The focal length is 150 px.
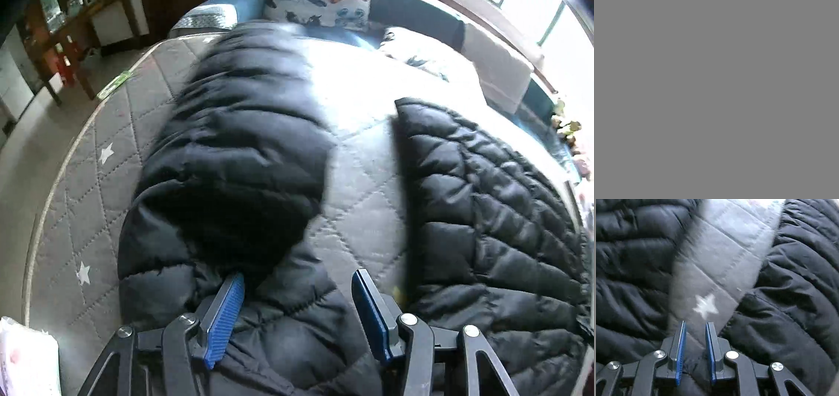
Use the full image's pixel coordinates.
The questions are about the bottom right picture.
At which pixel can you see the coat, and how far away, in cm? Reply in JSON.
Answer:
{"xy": [596, 254], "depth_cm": 11.0}

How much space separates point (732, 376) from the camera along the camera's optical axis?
0.066 meters

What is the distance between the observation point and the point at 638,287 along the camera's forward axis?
119 mm

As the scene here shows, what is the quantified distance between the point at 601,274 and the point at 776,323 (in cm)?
16.3

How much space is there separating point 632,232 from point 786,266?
158 mm

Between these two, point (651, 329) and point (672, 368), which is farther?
point (651, 329)

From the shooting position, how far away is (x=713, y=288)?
14.4 centimetres

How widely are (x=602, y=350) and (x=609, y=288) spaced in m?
0.057

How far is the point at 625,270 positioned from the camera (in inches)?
4.59

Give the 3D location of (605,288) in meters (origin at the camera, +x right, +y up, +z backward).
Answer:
(-0.100, 0.007, -0.108)

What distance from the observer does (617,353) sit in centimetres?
9.6

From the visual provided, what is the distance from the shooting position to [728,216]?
166mm

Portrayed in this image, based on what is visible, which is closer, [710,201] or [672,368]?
[672,368]

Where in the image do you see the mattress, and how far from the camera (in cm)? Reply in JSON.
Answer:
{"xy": [718, 239], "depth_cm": 15.7}

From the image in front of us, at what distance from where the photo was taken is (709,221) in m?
0.162

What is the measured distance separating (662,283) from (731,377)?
9.8 centimetres

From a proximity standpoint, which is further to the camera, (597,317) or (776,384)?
(597,317)

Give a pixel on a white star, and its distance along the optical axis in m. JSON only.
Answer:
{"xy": [706, 306], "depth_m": 0.139}

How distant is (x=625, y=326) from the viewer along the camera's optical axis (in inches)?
4.17

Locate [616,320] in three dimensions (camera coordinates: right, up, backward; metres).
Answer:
(-0.083, -0.021, -0.104)
